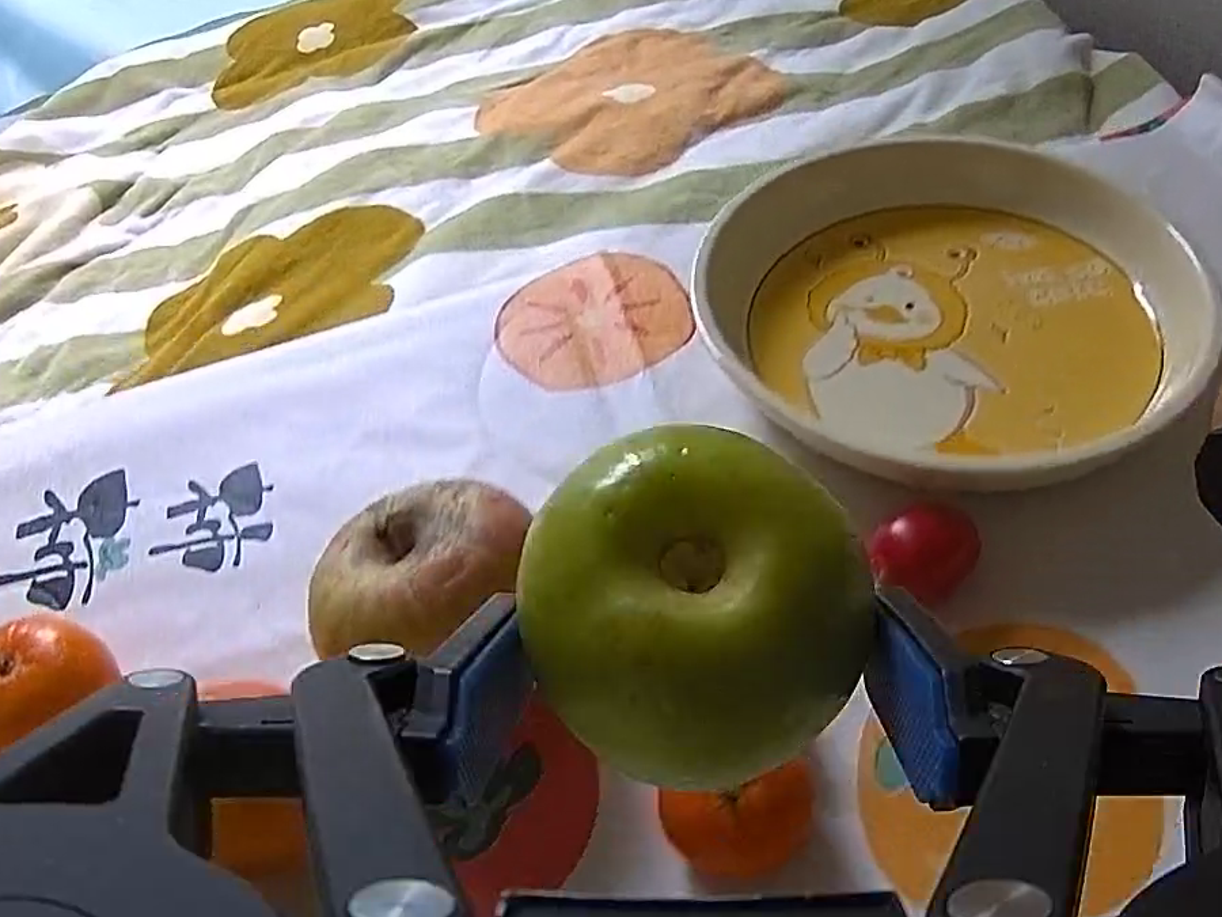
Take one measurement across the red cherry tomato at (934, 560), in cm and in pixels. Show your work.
Physical span ≈ 3.0 cm
Opposite edges: (891, 516), (959, 585)
Span in the image = √((959 - 891)² + (585 - 516)²) = 97 px
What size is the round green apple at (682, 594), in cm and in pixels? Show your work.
Physical span ≈ 4.7 cm
Opposite edges: (566, 477), (819, 731)
Span in the image = √((819 - 566)² + (731 - 477)²) = 359 px
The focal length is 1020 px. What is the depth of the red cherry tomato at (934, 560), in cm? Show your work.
Depth = focal length × physical span / span in the image = 1020 × 3.0 / 97 = 31.5 cm
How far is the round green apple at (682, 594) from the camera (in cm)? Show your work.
Depth = focal length × physical span / span in the image = 1020 × 4.7 / 359 = 13.4 cm
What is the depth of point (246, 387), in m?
0.406
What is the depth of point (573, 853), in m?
0.251
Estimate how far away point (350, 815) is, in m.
0.073
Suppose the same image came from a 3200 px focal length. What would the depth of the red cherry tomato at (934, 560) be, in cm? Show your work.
Depth = focal length × physical span / span in the image = 3200 × 3.0 / 97 = 99.0 cm
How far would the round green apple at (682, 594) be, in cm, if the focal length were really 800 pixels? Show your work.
Depth = focal length × physical span / span in the image = 800 × 4.7 / 359 = 10.5 cm
